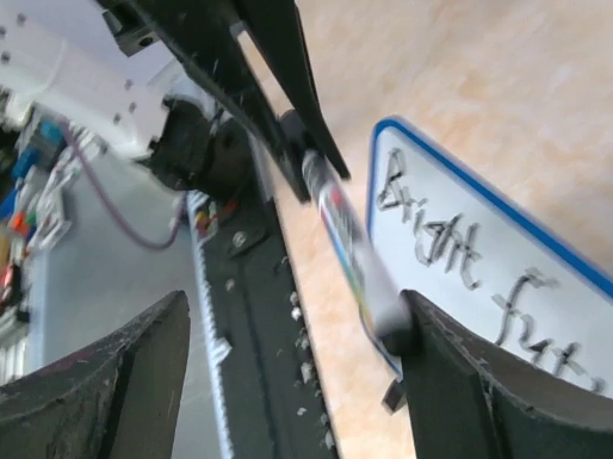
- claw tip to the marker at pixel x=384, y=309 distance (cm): 2.8
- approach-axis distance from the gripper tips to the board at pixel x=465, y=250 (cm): 8.9
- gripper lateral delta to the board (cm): 8.8 to the right
